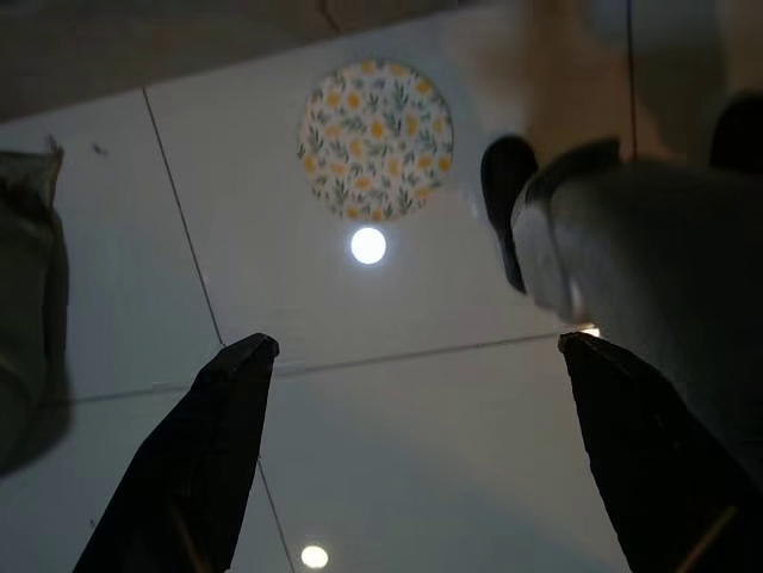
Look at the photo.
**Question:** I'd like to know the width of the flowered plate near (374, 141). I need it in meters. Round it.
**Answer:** Something like 0.19 m.

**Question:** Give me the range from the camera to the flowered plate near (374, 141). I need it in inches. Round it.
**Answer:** Approximately 24 in.

